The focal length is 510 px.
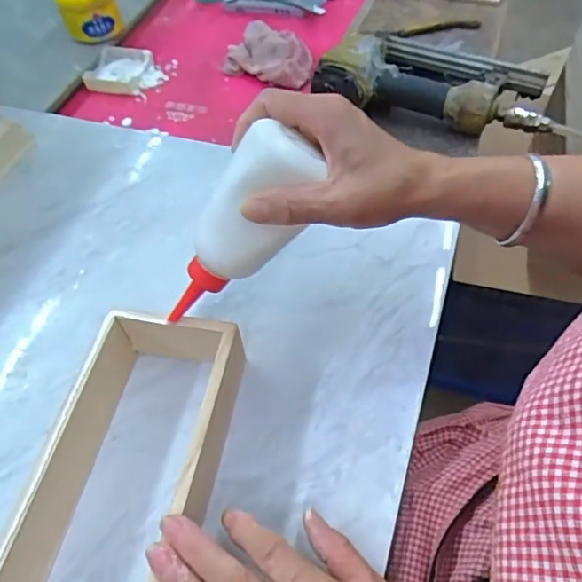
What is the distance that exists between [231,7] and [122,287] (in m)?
0.528

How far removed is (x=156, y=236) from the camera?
0.499m

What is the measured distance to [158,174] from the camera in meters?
0.553

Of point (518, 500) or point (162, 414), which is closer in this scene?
point (518, 500)

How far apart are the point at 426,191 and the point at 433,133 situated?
295 millimetres

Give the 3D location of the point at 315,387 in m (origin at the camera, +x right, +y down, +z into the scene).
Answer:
(0.019, 0.075, 0.401)

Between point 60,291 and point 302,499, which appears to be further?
point 60,291

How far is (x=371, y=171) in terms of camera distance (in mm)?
304

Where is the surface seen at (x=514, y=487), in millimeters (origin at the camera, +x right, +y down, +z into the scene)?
(84, 74, 191)

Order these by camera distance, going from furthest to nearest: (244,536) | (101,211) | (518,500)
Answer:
(101,211)
(244,536)
(518,500)

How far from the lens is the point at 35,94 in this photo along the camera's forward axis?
0.696 m

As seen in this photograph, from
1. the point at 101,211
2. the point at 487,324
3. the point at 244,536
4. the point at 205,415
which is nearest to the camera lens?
the point at 244,536

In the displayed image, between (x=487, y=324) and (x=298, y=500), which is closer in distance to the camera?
(x=298, y=500)

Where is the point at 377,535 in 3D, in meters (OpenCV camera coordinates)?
(0.057, 0.161, 0.337)

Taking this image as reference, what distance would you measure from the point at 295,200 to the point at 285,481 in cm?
19.7

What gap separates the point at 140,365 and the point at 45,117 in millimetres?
370

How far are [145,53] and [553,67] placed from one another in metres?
1.010

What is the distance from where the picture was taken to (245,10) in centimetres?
76.6

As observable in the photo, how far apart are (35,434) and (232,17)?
2.126 feet

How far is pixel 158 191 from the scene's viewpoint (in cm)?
54.0

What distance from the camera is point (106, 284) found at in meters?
0.469

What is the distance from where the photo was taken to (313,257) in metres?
0.467

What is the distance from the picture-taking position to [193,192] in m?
0.538
